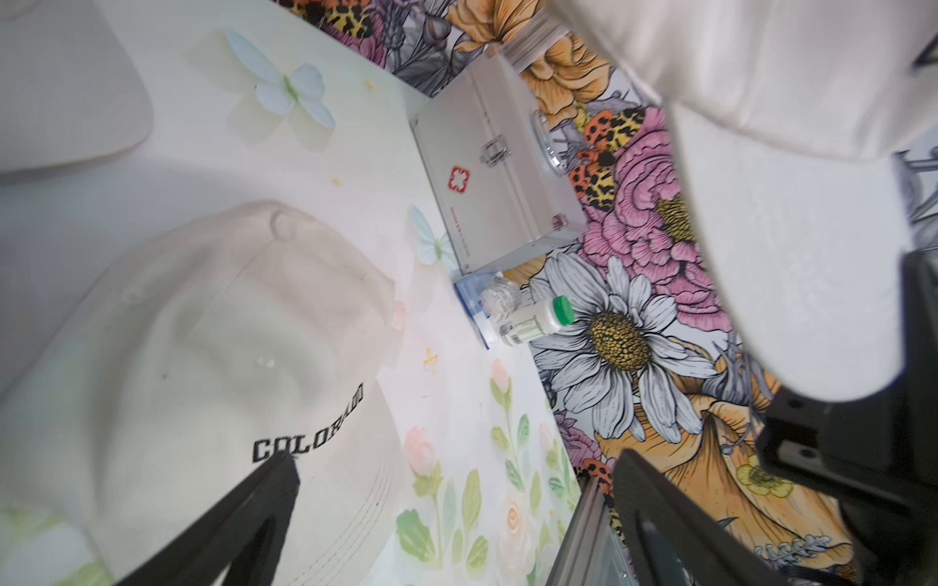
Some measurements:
The axial distance from the jaws to the green lid at (562,303) is 34 centimetres.
The lateral shift required before the jaws line up with the green lid at (562,303) is 15 centimetres to the right.
Seen from the wrist camera, the floppy cream fabric cap at (213,359) is offset from the fingertips by 12 centimetres to the left.
